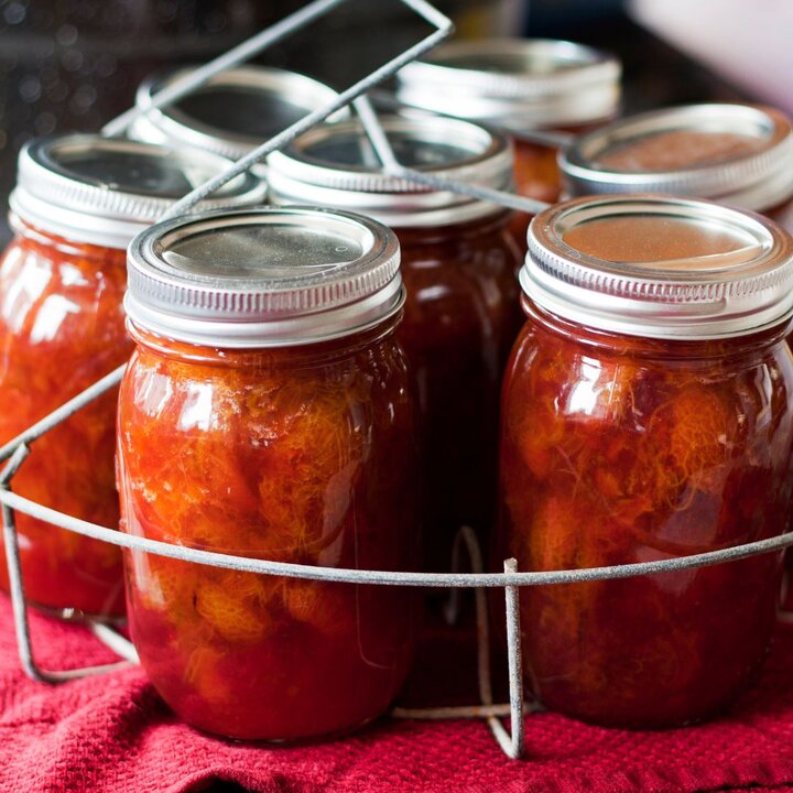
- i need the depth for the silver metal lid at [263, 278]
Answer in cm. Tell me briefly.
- It's roughly 45.7cm from the lens.
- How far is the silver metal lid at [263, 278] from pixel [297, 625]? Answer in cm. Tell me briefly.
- It's about 9.6cm.
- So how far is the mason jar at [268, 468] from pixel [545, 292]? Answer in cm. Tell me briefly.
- approx 8.9cm
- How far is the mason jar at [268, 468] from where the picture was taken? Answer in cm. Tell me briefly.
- Roughly 45.7cm from the viewpoint.
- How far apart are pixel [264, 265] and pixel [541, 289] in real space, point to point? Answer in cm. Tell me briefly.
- roughly 7.5cm
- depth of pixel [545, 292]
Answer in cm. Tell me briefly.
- The depth is 47.3cm.
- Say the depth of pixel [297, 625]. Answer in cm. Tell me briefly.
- Estimated at 47.8cm.
